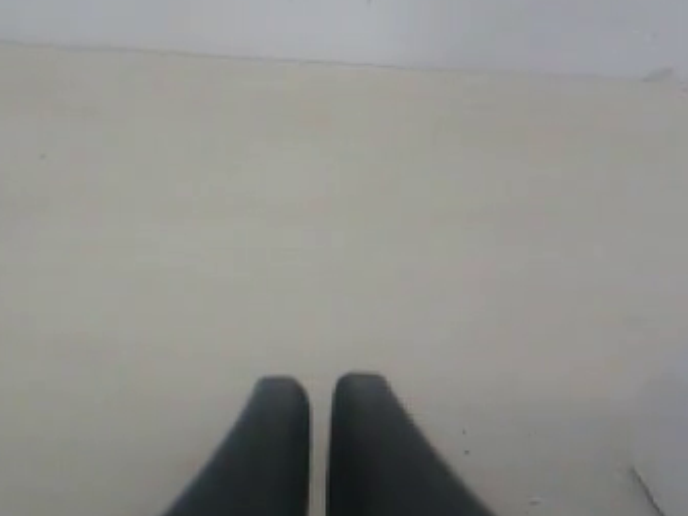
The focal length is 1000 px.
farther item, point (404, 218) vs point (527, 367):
point (404, 218)
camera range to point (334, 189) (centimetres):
51.6
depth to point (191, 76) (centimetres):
61.1
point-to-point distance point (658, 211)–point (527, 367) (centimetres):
16.7
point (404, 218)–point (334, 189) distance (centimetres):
4.1
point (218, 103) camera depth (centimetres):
58.3
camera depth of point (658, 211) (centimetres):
53.6
